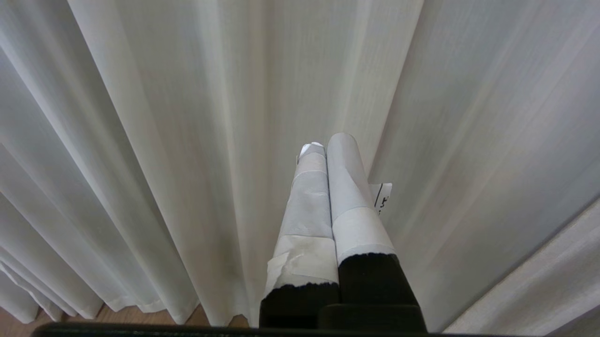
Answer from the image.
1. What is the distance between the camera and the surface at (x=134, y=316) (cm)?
98.4
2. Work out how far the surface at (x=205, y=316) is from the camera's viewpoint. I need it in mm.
915
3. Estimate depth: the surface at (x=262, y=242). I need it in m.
0.612
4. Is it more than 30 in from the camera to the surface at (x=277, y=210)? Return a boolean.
false
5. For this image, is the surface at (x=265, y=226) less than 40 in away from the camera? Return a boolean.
true
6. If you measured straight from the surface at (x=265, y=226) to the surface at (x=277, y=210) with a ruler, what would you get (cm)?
4.3
